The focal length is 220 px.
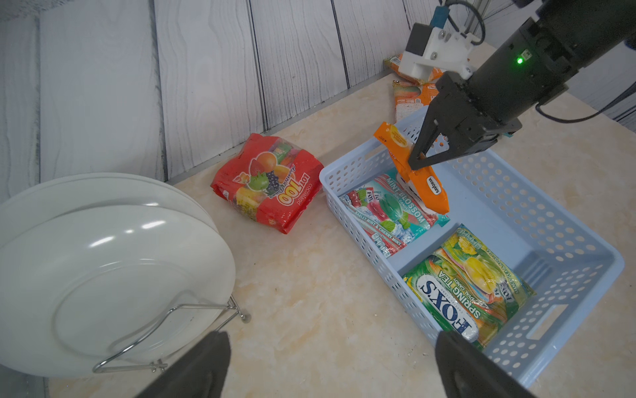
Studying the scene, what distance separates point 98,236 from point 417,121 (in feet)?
1.43

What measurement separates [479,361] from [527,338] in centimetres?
29.5

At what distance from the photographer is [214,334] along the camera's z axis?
87 mm

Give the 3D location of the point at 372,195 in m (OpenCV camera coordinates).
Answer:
(0.082, -0.022, 0.380)

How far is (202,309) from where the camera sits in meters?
0.26

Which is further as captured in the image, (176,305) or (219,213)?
(219,213)

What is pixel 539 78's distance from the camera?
0.545 ft

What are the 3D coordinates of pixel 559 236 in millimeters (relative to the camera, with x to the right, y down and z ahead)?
(336, 35, 317)

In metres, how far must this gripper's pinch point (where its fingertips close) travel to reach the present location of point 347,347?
0.25

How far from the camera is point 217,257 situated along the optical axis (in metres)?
0.26

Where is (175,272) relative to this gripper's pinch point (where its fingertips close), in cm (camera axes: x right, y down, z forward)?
(-15.1, 0.9, 12.8)

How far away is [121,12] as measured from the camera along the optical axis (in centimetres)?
27.3

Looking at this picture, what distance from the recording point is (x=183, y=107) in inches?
15.01

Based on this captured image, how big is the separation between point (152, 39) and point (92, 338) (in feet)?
1.13

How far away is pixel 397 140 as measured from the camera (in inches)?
11.60

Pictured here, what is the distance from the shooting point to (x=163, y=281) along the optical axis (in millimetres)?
220

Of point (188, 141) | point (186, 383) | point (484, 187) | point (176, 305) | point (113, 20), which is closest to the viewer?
point (186, 383)

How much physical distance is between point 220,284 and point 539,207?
0.45m

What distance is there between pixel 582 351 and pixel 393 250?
0.915ft

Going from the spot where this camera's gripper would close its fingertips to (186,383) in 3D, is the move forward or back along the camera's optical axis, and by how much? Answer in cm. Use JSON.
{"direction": "back", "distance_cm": 2.9}

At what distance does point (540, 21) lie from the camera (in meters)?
0.15

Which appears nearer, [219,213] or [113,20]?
[113,20]

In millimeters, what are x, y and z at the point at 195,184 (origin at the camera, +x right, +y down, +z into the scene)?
(-250, -45, 429)

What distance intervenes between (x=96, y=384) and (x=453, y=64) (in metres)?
0.56

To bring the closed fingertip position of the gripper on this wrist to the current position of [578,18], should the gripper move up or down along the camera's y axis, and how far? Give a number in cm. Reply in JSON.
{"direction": "up", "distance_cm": 16.5}

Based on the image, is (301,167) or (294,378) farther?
(301,167)

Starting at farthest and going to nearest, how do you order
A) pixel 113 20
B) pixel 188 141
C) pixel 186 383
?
pixel 188 141 → pixel 113 20 → pixel 186 383
